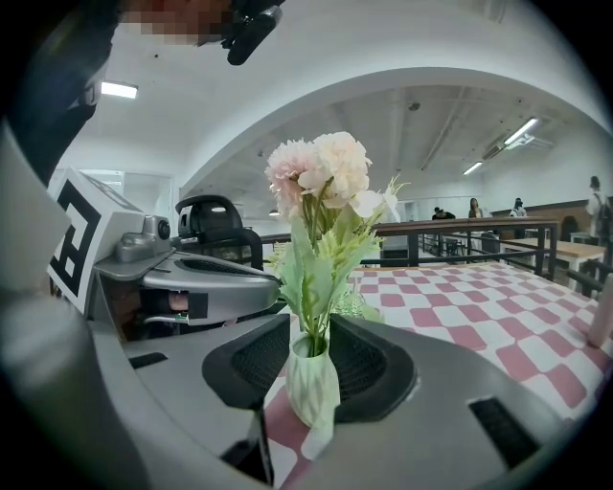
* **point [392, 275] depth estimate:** 56.3 cm
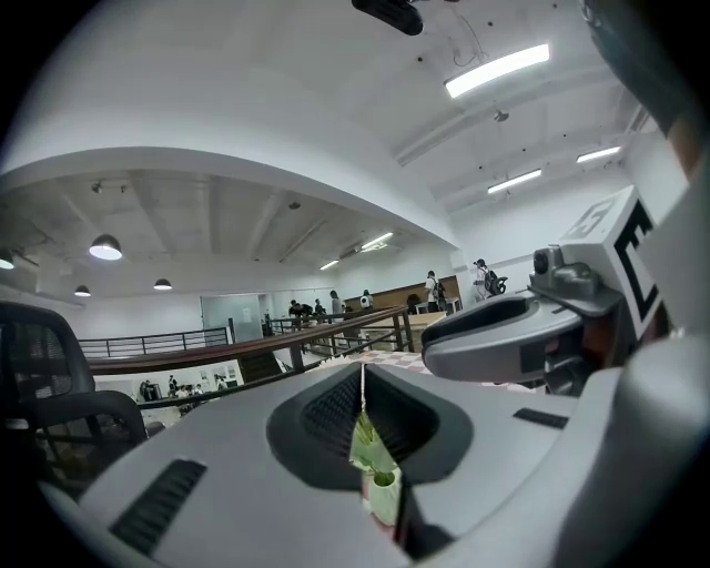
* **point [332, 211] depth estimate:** 353.4 cm
